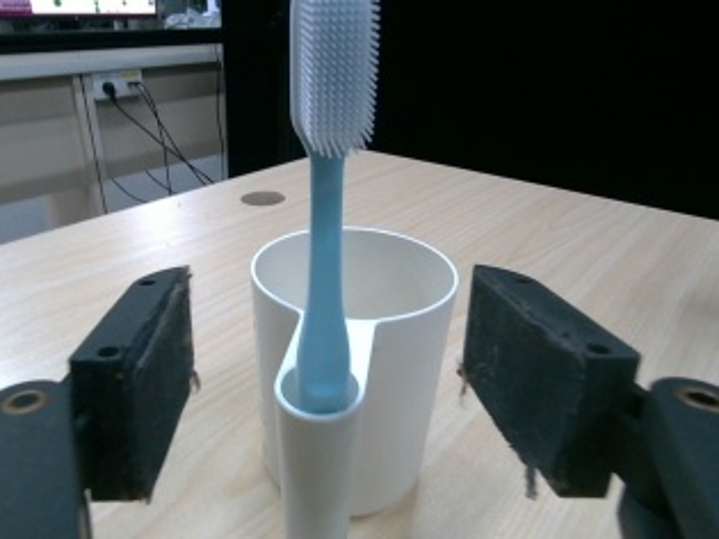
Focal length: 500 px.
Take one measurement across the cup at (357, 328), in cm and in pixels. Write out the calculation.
Physical size ≈ 11.4 cm
Endpoints: (351, 227), (369, 511)
Size in pixels = √((369 - 351)² + (511 - 227)²) = 285 px
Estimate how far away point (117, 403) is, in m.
0.069
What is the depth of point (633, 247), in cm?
41.6
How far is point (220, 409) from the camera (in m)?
0.252
